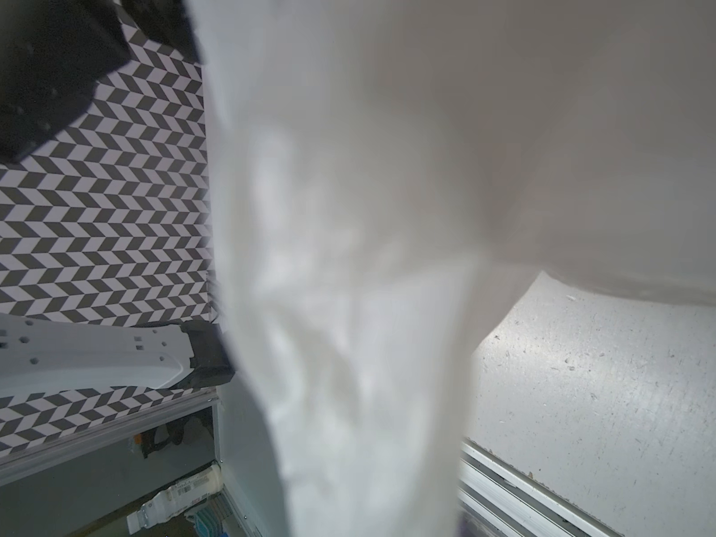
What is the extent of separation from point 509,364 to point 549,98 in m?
0.176

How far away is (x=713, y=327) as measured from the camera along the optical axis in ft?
0.468

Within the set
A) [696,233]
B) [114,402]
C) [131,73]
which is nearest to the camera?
[696,233]

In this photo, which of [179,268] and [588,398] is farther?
[179,268]

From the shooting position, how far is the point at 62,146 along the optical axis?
547 millimetres

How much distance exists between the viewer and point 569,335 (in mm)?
192

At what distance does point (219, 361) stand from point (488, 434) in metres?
0.395

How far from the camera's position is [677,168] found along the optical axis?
0.146 meters

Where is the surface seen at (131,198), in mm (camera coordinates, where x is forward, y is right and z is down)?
(613, -425, -123)

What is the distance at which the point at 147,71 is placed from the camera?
1.944 feet

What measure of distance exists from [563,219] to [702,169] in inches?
2.54

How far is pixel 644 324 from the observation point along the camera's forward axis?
163 mm

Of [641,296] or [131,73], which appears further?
[131,73]

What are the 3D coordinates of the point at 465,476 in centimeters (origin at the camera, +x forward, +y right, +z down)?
(26.1, 9.8, 17.7)

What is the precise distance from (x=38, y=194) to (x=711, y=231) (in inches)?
31.93

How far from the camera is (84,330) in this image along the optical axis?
14.31 inches

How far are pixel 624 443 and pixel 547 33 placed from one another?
24.9 cm

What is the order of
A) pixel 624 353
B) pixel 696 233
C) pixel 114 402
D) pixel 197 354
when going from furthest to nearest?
pixel 114 402 → pixel 197 354 → pixel 624 353 → pixel 696 233

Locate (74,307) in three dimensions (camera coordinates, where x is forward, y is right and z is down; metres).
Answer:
(0.599, -0.519, 0.068)

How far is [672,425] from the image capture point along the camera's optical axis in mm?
159

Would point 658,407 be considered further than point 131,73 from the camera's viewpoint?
No

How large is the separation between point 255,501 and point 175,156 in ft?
2.228

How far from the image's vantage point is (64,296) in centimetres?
58.7
